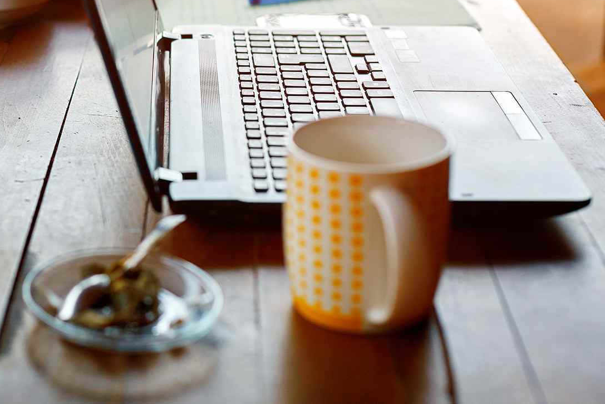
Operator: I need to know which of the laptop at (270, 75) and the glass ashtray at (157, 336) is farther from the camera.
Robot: The laptop.
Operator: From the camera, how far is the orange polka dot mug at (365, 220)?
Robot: ~30.0 inches.
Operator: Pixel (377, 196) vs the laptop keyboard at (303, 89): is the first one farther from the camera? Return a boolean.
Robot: False
